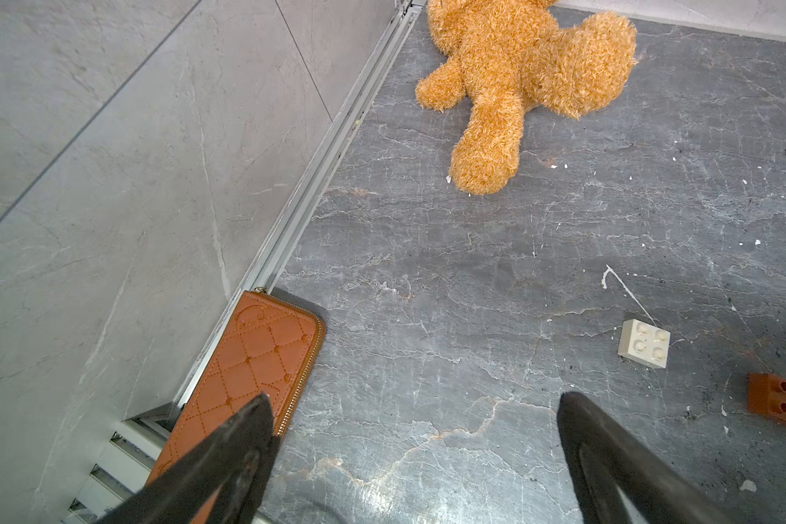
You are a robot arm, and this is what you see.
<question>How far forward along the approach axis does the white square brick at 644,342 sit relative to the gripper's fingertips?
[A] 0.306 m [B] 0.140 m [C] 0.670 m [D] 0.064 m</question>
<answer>B</answer>
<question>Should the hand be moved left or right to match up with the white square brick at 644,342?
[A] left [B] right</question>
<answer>B</answer>
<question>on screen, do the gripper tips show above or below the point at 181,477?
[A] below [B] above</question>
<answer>B</answer>
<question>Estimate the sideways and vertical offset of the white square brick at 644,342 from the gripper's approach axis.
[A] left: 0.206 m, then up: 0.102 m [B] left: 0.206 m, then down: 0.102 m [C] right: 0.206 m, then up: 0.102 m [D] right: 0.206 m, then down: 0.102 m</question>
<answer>D</answer>
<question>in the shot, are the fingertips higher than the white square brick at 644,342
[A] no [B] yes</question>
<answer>A</answer>
